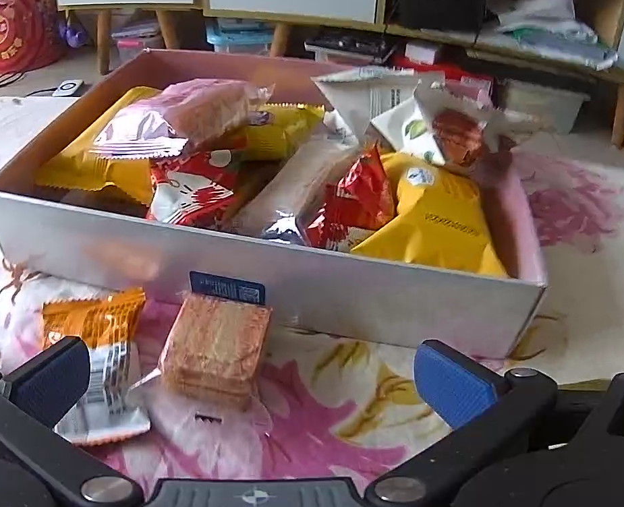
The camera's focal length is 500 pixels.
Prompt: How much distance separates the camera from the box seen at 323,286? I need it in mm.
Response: 194 millimetres

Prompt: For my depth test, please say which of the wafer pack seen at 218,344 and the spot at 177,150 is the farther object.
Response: The spot at 177,150

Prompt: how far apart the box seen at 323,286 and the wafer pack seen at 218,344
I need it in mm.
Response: 46 millimetres

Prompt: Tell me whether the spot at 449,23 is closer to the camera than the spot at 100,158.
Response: No

